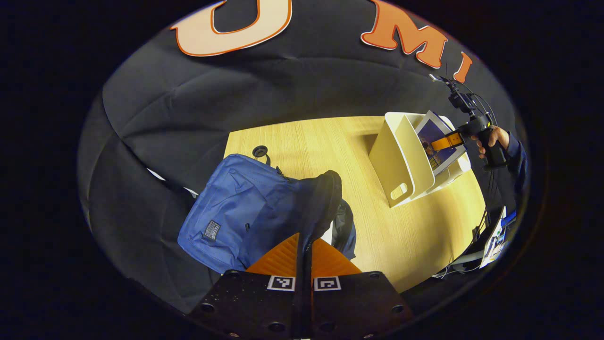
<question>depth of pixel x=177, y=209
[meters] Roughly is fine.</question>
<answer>0.49 meters or so.</answer>
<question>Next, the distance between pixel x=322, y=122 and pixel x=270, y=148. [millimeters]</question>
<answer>About 250 millimeters.</answer>
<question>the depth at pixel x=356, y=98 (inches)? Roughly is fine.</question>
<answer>18 inches.</answer>
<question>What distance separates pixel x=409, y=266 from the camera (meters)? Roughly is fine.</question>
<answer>Its depth is about 0.28 meters.</answer>
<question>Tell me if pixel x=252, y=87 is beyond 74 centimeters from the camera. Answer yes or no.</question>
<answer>no</answer>
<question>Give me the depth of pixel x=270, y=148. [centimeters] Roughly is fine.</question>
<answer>53 centimeters, roughly.</answer>
